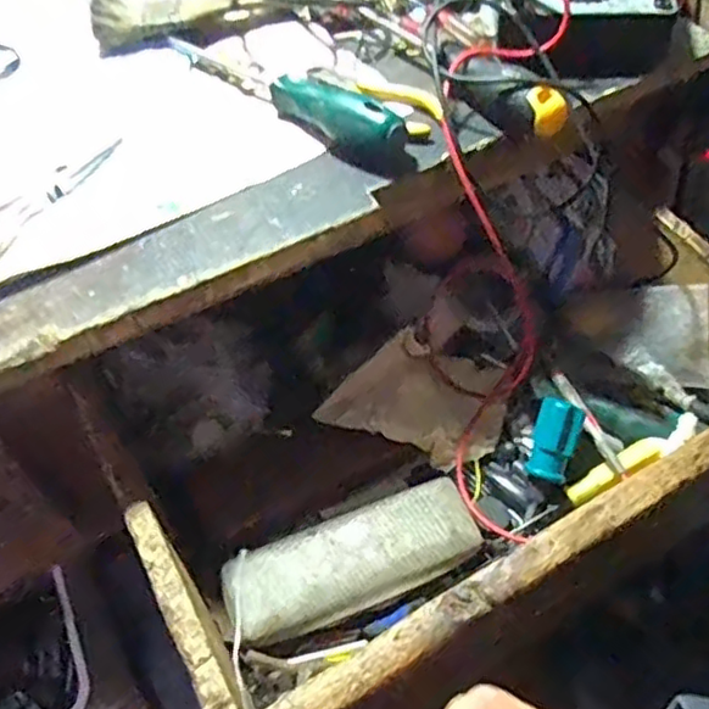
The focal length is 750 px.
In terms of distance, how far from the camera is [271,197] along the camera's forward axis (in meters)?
0.414

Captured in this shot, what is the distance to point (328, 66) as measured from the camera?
1.620ft

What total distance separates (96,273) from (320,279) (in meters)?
0.171

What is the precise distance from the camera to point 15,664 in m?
0.741

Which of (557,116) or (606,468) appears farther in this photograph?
(606,468)

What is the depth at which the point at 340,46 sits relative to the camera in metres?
0.500

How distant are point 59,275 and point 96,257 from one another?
0.020m

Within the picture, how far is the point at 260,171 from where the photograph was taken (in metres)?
0.431

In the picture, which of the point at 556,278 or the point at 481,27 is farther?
the point at 556,278

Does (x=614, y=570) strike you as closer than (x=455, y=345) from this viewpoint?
No

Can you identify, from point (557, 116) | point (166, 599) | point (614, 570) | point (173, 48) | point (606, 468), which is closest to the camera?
point (166, 599)

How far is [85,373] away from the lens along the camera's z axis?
0.446 metres

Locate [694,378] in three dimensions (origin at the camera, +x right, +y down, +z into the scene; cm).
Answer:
(23.1, 1.6, 49.1)

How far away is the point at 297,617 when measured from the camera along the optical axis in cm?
41.8

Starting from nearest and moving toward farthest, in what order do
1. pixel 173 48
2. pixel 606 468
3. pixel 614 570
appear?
pixel 606 468 → pixel 173 48 → pixel 614 570

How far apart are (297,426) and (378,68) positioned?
0.241m

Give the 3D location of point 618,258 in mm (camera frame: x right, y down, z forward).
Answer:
(196, -71, 543)

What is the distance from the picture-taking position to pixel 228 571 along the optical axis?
428 mm

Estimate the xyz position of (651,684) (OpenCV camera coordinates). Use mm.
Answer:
(368, 410, 892)

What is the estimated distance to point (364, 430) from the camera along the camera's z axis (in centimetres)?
48.2

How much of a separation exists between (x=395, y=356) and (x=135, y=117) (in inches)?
8.80

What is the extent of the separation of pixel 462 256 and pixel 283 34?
0.192 meters

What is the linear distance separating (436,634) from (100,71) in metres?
0.408
